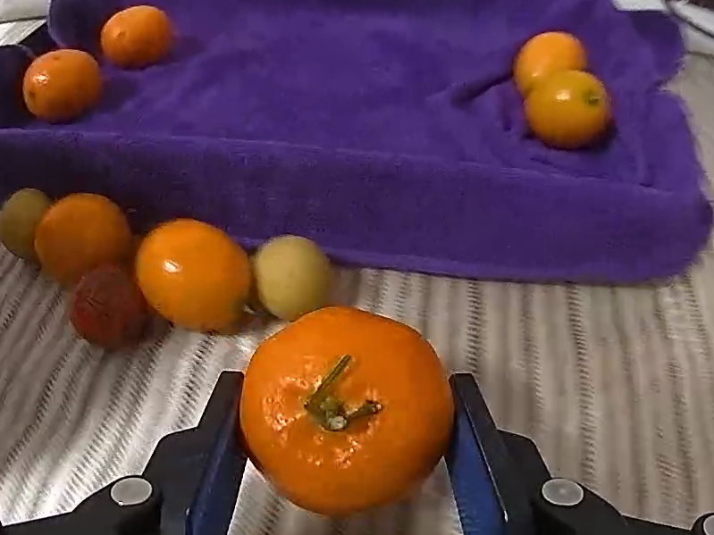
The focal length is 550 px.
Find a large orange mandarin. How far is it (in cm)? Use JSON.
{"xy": [348, 406], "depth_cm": 9.3}
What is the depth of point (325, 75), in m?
0.265
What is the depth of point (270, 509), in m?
0.126
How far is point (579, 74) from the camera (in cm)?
20.0
